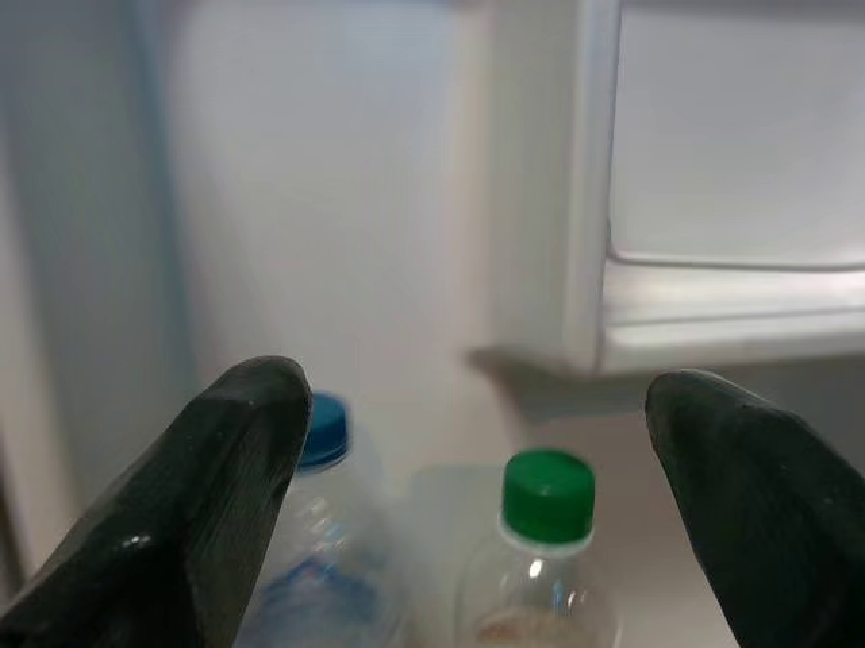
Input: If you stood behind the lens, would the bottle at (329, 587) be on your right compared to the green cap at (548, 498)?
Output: no
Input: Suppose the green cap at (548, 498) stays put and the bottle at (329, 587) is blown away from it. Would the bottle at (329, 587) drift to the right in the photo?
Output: no
